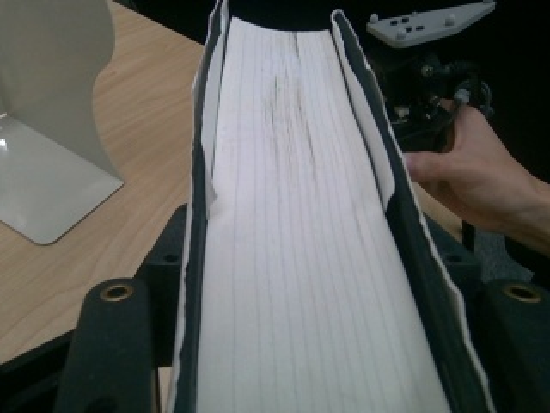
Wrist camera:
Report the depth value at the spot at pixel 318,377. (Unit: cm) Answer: 7cm.
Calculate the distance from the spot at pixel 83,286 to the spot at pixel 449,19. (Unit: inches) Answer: 11in.
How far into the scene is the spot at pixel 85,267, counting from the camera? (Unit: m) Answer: 0.26m.
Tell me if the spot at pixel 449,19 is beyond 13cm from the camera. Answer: Yes.
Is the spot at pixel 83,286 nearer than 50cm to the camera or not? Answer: Yes.
